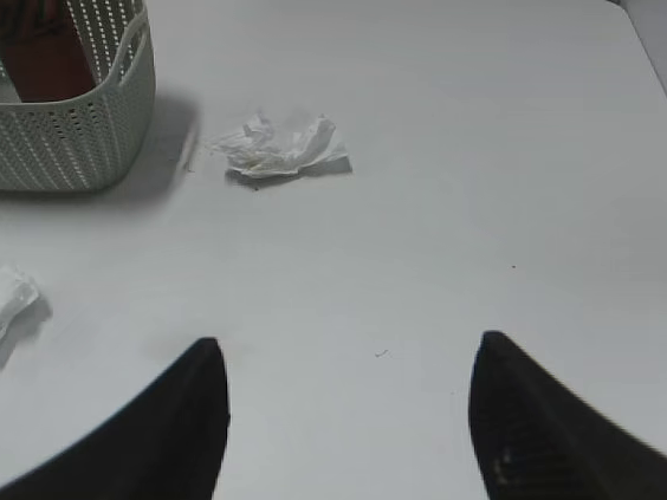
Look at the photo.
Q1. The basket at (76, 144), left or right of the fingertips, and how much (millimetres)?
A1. Left 173 mm.

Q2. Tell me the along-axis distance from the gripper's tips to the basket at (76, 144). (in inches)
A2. 11.0 in.

